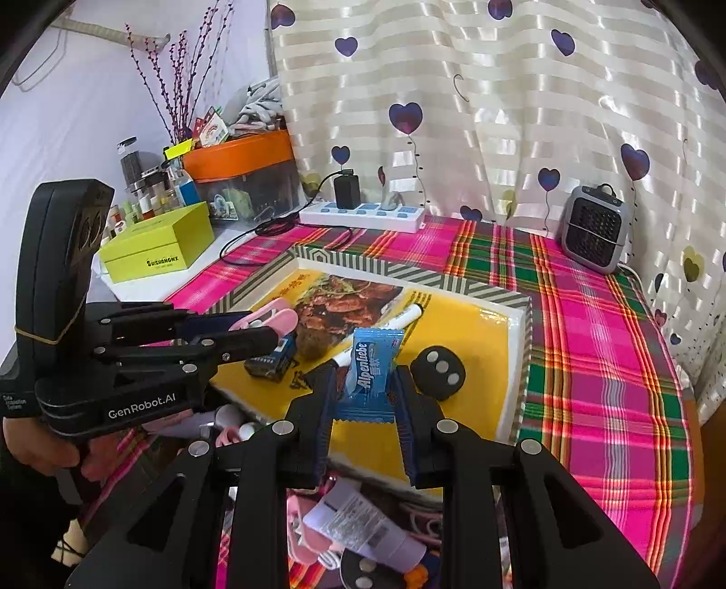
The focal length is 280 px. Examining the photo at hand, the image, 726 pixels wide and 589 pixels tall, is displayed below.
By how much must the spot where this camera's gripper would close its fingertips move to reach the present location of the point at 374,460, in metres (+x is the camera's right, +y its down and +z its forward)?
(0.008, 0.076, 0.049)

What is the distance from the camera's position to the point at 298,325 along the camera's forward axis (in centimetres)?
29.8

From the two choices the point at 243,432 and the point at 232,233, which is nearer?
the point at 243,432

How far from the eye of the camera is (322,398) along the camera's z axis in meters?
0.095

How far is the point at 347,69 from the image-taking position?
1.376 ft

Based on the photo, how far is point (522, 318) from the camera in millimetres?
262

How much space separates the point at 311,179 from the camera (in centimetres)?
60.4

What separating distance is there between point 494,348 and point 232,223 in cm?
60.8

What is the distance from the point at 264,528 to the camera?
0.042 metres

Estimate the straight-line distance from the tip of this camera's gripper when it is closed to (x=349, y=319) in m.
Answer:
0.173

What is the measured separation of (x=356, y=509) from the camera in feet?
0.420

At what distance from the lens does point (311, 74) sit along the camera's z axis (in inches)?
16.78

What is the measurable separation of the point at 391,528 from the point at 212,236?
2.099 ft

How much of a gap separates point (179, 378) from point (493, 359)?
0.250 meters

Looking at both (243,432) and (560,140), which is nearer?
(243,432)

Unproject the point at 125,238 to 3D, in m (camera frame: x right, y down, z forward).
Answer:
(-0.506, -0.139, 0.427)

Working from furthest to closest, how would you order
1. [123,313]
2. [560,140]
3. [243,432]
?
[560,140] → [243,432] → [123,313]

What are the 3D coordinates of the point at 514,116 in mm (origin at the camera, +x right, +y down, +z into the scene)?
(265, -325, 349)

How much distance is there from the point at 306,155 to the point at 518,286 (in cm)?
51.7

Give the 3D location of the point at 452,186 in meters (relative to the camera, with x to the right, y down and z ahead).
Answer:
(0.176, -0.227, 0.489)

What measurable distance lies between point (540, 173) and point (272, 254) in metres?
0.498

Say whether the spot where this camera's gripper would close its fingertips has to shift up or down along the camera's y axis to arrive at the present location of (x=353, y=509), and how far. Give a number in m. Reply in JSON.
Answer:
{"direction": "down", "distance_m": 0.081}

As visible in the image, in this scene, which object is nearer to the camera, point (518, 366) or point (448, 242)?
point (518, 366)

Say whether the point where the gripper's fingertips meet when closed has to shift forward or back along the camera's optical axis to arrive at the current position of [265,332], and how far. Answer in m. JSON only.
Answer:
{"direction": "forward", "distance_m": 0.033}

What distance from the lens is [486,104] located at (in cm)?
35.7

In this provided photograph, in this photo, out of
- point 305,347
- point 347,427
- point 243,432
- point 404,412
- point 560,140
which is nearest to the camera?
point 404,412

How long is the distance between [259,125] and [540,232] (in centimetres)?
60.5
